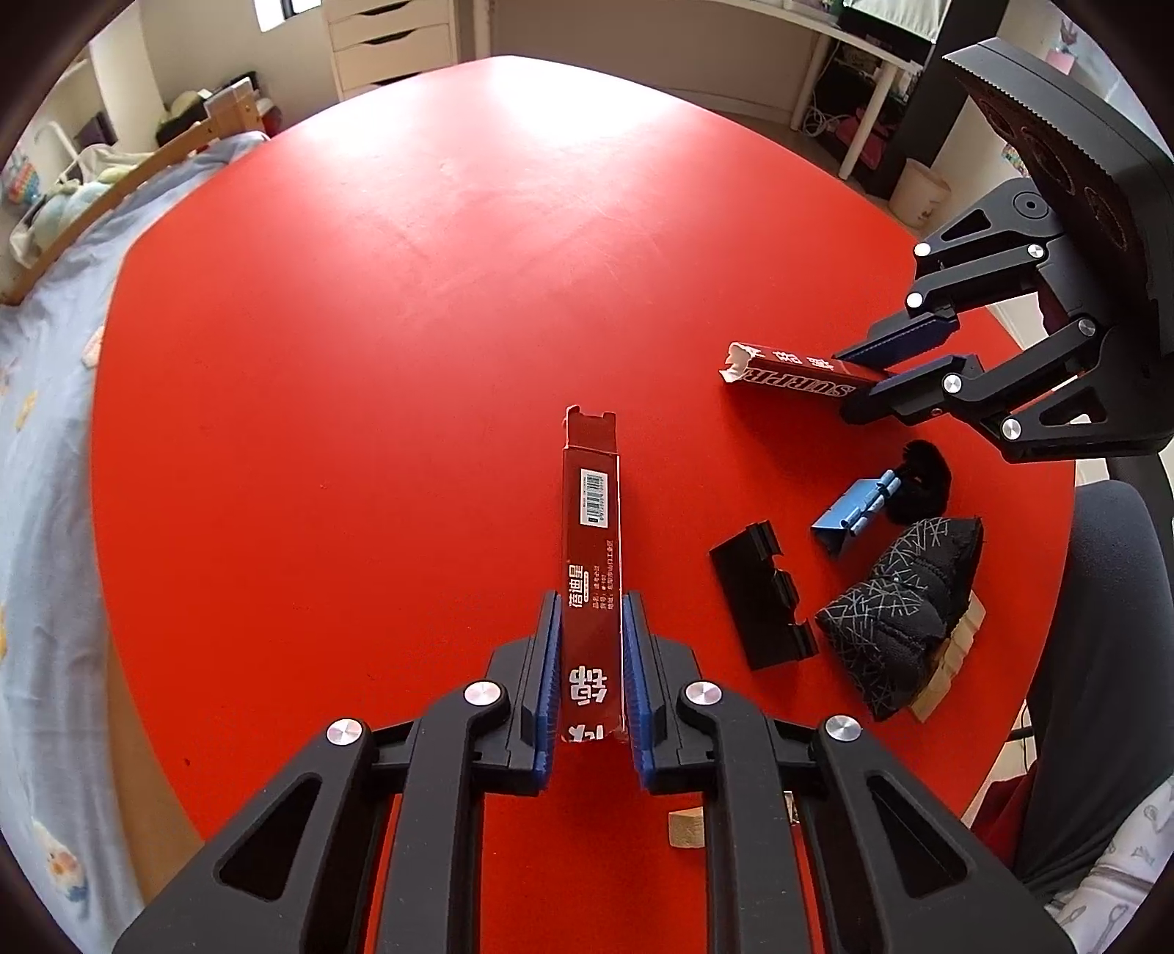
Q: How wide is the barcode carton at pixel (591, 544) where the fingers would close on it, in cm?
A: 1.6
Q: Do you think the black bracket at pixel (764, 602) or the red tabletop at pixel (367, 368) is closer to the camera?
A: black bracket
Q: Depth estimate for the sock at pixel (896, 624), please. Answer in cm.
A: 10.0
